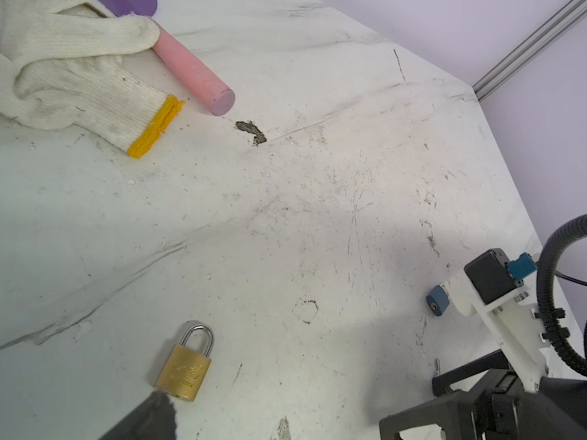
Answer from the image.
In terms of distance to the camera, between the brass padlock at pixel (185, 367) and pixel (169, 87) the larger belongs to pixel (169, 87).
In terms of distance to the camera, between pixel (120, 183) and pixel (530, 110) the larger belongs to pixel (530, 110).
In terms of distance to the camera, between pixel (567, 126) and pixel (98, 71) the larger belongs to pixel (567, 126).
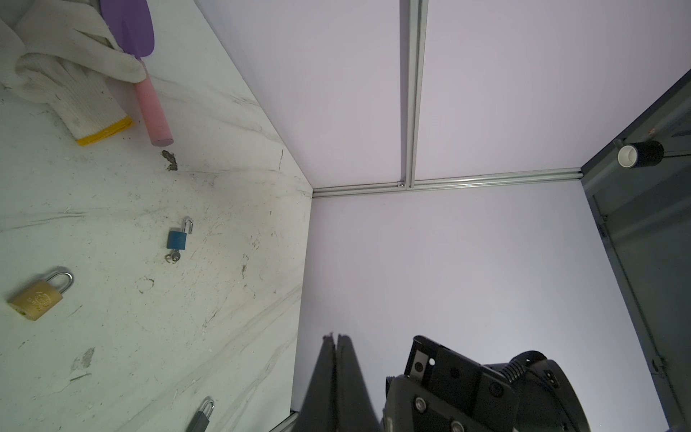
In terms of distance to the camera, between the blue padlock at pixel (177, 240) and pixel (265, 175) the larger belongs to pixel (265, 175).
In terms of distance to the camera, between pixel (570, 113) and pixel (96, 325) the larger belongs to pixel (570, 113).
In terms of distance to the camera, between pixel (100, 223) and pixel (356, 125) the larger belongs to pixel (356, 125).
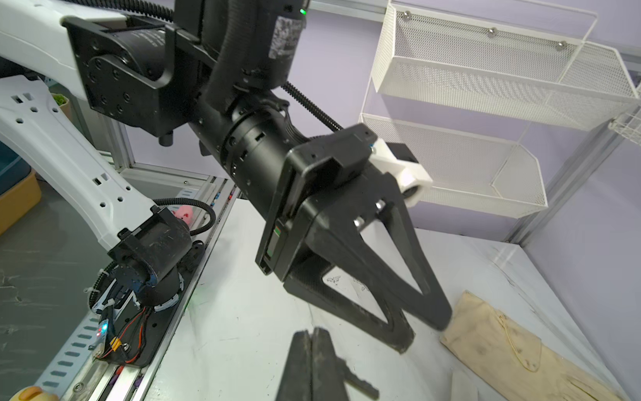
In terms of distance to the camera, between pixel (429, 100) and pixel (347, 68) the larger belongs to pixel (347, 68).
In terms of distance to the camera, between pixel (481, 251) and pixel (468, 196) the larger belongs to pixel (481, 251).
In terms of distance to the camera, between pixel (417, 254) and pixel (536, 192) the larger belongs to pixel (536, 192).
